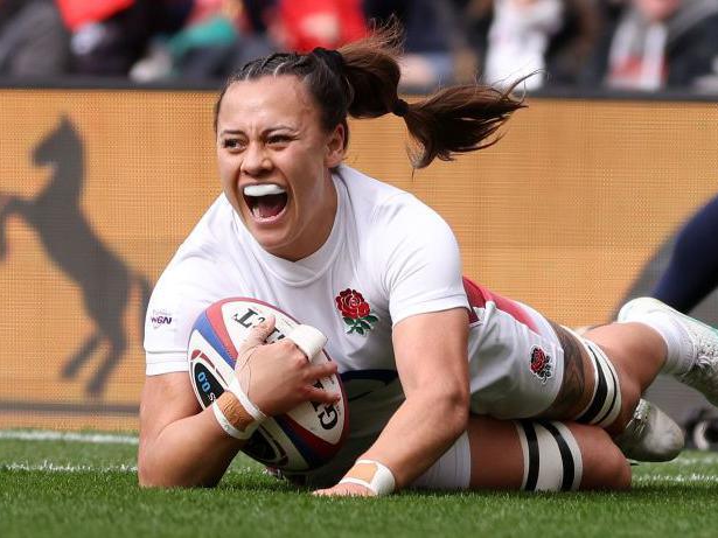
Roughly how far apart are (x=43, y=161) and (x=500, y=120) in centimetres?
561

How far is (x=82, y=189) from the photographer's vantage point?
46.4 feet

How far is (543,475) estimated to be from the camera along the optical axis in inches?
322

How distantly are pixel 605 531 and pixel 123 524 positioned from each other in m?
0.87

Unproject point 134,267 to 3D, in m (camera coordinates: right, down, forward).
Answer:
(-0.89, 0.00, 14.11)

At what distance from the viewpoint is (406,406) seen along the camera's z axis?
7144 mm

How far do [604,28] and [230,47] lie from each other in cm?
203

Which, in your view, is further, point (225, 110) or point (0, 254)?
point (0, 254)

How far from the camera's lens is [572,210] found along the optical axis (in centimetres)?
1411

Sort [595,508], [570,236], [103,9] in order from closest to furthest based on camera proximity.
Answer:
[595,508] → [570,236] → [103,9]

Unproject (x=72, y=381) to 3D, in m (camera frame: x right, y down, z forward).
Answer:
(-1.12, 0.44, 13.93)

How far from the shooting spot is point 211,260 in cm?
798

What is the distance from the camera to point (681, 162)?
14.1m

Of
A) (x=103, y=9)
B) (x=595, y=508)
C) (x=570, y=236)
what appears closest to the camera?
(x=595, y=508)

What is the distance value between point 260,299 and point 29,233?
6.28 metres

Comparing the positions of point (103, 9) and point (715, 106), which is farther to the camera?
point (103, 9)

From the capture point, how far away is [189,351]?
7.58 m

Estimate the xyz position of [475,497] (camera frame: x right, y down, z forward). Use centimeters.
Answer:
(25, 48, 749)

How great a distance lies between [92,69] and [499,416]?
1027cm

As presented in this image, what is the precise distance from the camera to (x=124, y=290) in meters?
14.0

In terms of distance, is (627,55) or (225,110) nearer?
(225,110)

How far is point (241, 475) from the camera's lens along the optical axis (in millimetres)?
9192

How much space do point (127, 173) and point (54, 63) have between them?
393 centimetres
